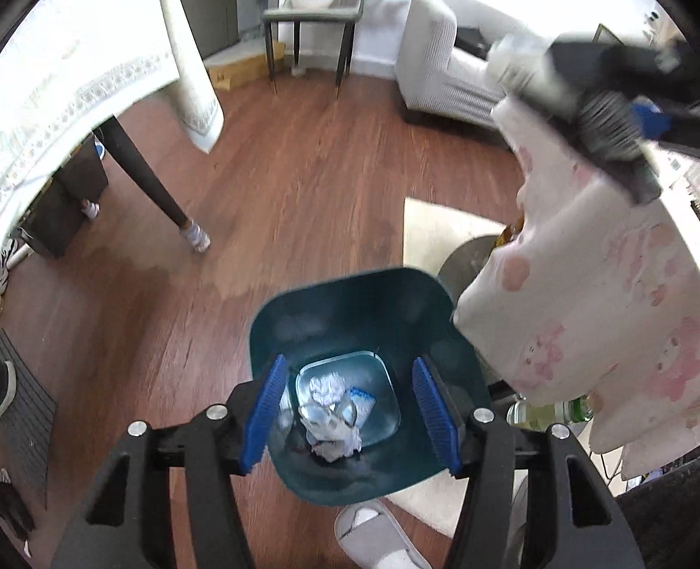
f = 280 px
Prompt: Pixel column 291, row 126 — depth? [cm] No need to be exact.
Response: 92

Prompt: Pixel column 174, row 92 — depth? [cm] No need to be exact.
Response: 28

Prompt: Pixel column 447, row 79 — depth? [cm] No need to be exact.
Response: 76

